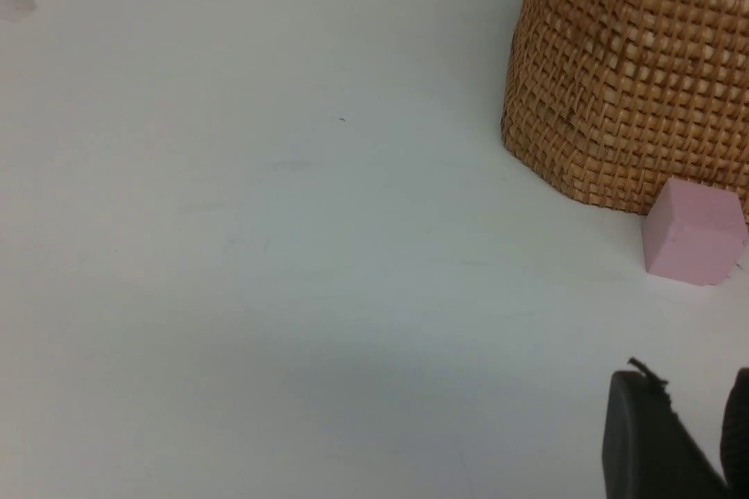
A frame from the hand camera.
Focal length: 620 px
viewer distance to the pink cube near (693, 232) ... 11 inches
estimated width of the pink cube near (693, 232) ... 2 inches
